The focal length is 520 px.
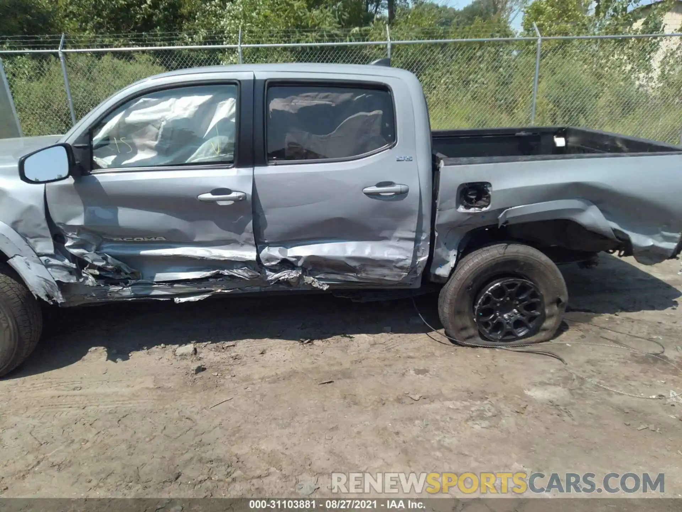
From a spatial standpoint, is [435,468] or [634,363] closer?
[435,468]

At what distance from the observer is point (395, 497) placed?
2641 mm

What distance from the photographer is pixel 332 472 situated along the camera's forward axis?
110 inches

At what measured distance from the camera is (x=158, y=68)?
10.4 m

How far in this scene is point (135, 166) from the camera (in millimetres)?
3539

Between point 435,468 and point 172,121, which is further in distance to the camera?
point 172,121

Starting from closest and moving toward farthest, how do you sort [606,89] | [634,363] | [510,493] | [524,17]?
[510,493], [634,363], [606,89], [524,17]

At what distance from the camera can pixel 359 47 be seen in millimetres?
10500

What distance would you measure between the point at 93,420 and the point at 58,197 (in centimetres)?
147

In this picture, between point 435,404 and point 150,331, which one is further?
point 150,331

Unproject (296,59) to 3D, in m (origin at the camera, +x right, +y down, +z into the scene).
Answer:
(-0.87, -3.84, 10.16)

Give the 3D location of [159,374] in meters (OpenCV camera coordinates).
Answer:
(-1.31, 0.86, 3.74)

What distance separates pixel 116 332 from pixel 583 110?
917 centimetres

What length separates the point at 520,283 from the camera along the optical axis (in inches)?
152

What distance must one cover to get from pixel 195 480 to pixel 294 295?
2.28 meters

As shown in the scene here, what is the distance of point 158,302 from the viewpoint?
4723mm

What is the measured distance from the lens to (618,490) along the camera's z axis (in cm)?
265

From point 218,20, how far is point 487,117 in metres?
9.32

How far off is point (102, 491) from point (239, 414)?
2.83ft

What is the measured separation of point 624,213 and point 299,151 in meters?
2.38

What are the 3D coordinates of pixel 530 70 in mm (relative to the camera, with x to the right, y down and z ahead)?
(3533, -3454, 9695)

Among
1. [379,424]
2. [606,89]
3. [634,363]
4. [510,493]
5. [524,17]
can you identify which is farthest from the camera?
[524,17]

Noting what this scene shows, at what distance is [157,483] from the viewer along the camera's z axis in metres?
2.75
